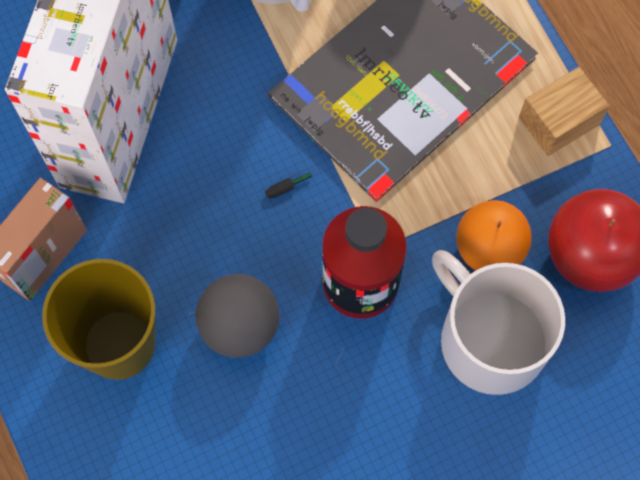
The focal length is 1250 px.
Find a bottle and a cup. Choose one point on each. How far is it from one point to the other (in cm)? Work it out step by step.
Bottle: at (362, 261), depth: about 92.0 cm
Cup: at (102, 318), depth: about 102.1 cm
Offset across the image: about 21.5 cm
Depth offset = 102.1 - 92.0 = 10.1 cm
Straight-line distance = sqrt(offset across the image^2 + depth offset^2) = sqrt(21.5^2 + 10.1^2) = 23.8 cm
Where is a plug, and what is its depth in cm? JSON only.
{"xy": [284, 186], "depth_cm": 105.1}
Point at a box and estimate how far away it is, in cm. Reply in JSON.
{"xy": [92, 87], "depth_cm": 88.5}
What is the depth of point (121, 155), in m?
1.009
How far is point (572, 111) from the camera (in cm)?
103.9
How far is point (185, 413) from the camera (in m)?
0.999
